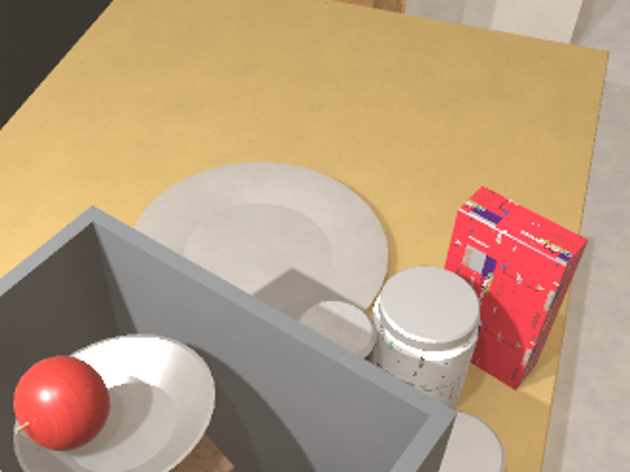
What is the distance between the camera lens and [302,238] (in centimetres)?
89.3

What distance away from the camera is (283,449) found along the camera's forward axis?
63.9cm

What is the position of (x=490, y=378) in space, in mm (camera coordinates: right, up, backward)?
(163, -134, -780)

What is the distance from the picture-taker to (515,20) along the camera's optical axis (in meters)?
2.323

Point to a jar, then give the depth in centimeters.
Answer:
(427, 330), 66.1 centimeters

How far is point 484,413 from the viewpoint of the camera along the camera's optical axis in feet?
2.471

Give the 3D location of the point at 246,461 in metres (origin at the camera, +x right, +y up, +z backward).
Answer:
(-0.058, -0.192, -0.695)

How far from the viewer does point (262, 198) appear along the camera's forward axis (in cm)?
93.1

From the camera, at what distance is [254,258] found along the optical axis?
87.0cm

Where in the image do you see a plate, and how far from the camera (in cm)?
(137, 424), 56.7 cm

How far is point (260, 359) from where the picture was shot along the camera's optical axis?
574mm

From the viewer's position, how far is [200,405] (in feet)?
1.828
